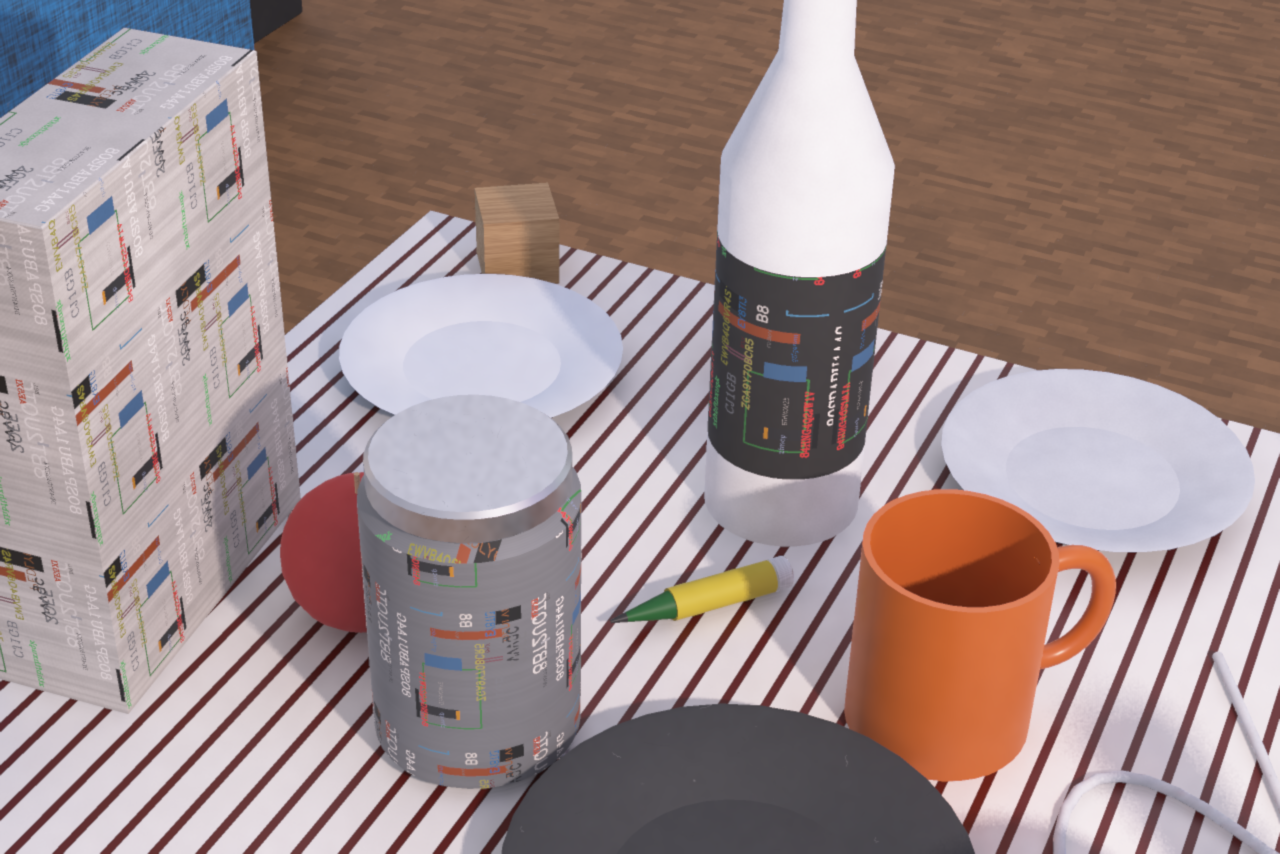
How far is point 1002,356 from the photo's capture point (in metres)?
2.44

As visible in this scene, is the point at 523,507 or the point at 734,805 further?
the point at 734,805

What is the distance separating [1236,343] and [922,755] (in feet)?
5.87

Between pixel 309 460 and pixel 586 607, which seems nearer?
pixel 586 607

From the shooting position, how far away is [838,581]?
922 mm

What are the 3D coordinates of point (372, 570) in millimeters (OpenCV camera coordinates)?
(-103, 55, 760)

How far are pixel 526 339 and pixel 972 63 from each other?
2.19 metres

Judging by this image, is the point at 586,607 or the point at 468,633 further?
the point at 586,607

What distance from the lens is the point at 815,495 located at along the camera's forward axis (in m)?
0.93

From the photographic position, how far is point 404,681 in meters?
0.78

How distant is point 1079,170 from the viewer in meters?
2.84

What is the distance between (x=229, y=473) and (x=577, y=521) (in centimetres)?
20.0

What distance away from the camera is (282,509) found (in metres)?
0.94

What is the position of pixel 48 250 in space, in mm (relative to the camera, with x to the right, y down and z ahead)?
(-213, -63, 709)

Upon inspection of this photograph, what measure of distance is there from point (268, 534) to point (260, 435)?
5.6cm

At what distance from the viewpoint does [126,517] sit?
2.634ft

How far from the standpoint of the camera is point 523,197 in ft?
3.70
